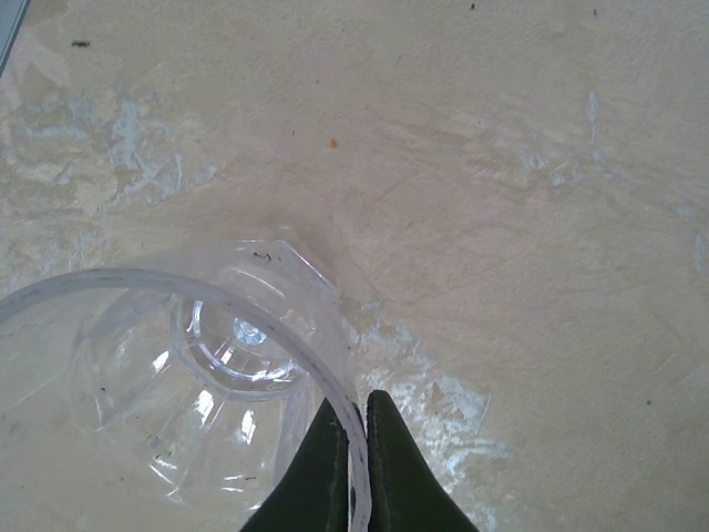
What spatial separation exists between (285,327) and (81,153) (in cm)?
10.3

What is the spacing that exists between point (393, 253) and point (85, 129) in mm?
126

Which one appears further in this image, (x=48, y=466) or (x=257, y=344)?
(x=48, y=466)

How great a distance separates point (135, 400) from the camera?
0.175 m

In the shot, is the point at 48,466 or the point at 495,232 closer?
the point at 495,232

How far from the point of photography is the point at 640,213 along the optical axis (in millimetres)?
154

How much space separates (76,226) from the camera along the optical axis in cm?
16.9

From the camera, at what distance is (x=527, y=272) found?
0.524 feet

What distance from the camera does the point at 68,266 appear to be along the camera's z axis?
6.74 inches

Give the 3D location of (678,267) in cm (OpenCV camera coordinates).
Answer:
(12.0, 0.2, 15.6)

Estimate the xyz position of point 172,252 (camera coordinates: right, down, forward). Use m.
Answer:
(-0.069, -0.004, 0.167)

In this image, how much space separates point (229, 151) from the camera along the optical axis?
0.160 m

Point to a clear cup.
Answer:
[189,378]

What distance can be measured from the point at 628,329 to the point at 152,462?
199mm

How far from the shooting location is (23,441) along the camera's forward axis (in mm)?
184

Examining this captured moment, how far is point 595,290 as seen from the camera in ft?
0.522

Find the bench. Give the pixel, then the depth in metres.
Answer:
[533, 222], 0.157 metres

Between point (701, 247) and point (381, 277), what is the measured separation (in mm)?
116
